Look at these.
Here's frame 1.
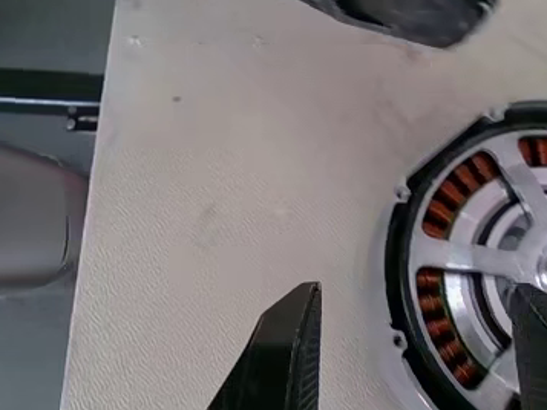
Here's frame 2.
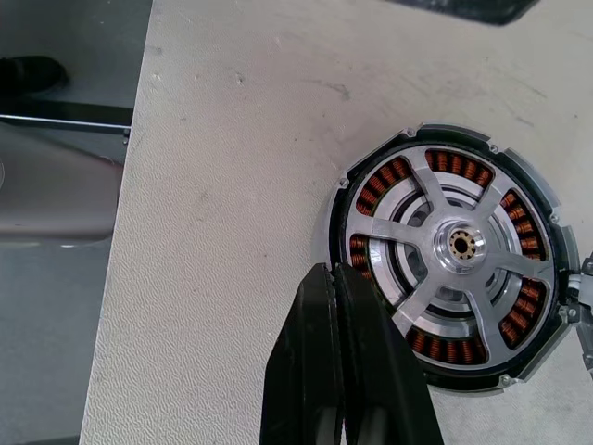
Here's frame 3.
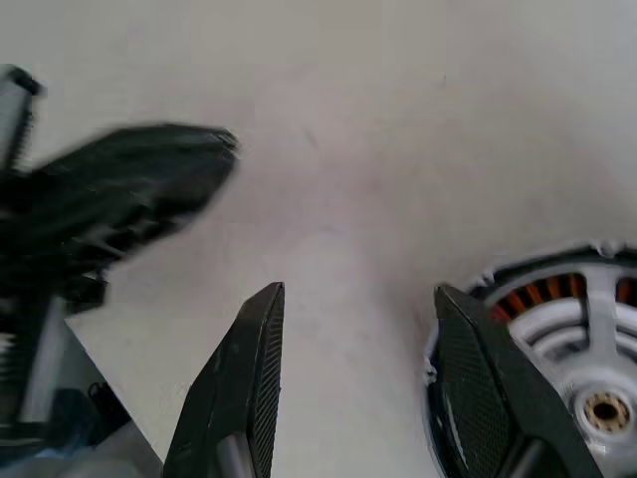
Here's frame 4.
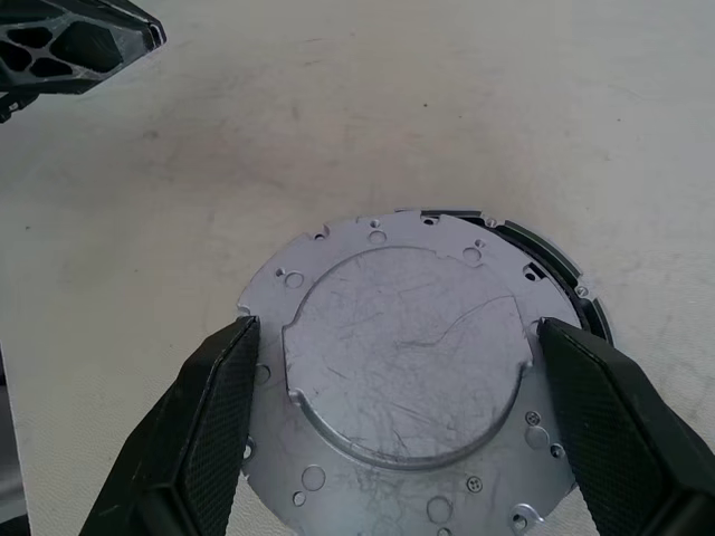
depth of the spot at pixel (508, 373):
4 inches.
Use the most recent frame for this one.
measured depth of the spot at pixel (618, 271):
6 inches.
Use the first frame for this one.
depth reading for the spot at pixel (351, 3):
3 inches.
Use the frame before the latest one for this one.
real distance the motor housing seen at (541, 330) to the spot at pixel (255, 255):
5 inches.
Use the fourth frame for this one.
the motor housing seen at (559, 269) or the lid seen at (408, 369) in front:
The lid.
